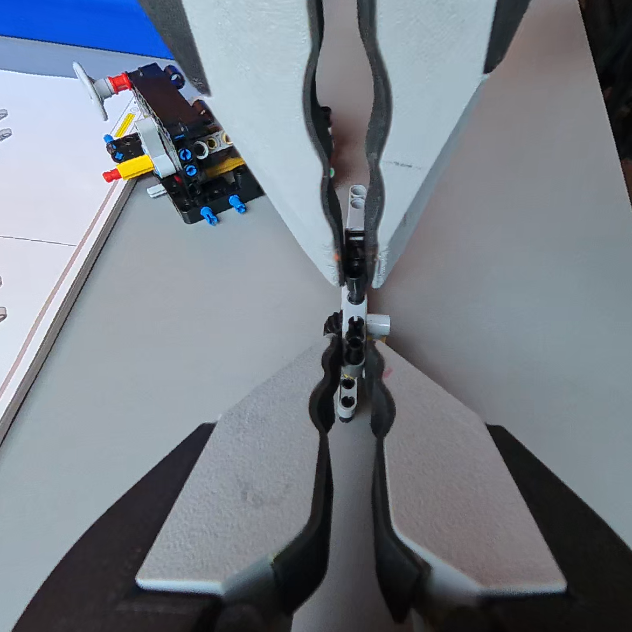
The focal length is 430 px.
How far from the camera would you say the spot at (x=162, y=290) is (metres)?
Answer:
0.218 m.
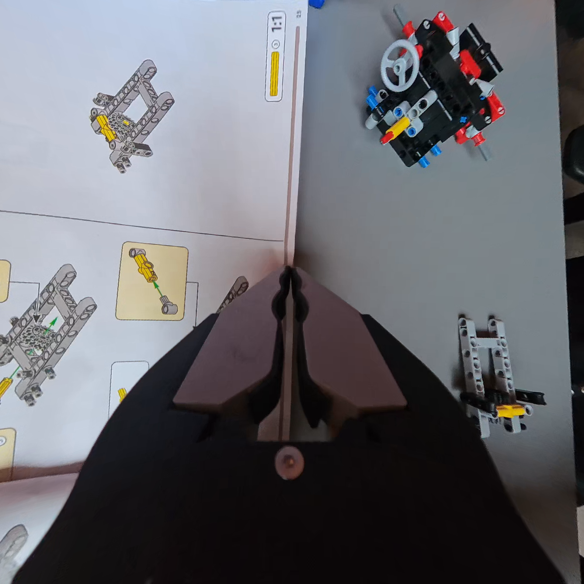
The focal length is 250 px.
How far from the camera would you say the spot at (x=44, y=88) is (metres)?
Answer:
0.126 m.
